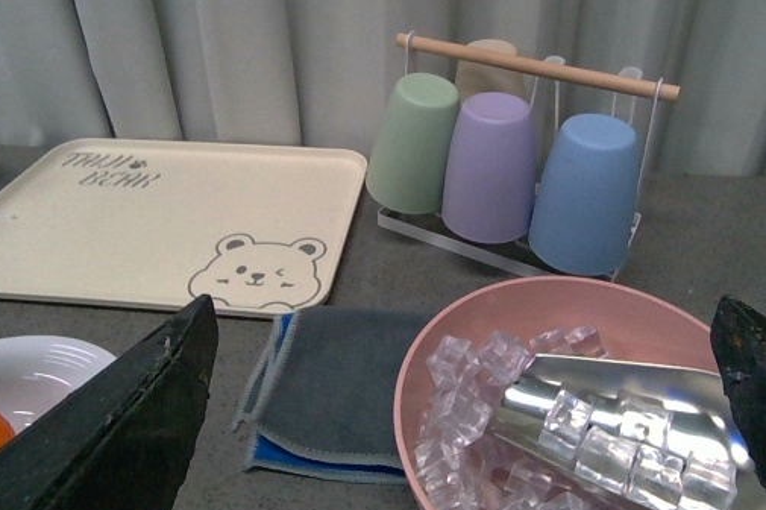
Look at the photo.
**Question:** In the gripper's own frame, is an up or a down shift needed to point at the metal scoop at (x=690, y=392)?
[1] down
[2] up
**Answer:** 1

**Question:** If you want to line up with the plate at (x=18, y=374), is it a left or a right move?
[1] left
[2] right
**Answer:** 1

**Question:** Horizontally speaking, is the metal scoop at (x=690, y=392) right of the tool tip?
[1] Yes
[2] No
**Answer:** 1

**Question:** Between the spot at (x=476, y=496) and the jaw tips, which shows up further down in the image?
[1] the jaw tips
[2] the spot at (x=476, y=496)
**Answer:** 2

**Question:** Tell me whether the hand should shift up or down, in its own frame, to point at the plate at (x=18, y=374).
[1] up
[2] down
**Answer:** 2

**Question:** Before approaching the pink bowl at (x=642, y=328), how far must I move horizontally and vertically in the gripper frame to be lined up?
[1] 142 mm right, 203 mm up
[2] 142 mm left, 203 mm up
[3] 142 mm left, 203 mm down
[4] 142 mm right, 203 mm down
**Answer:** 4

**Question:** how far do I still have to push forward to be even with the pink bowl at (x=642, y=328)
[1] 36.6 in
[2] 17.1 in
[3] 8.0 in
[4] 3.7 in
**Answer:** 3

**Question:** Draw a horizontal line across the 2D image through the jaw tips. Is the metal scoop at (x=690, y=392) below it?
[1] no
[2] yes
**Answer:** 2

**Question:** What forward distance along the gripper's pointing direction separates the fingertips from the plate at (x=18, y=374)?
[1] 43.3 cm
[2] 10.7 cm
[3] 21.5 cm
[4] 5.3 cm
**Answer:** 3

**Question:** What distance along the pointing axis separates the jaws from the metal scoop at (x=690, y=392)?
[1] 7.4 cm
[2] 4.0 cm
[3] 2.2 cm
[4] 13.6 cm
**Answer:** 4

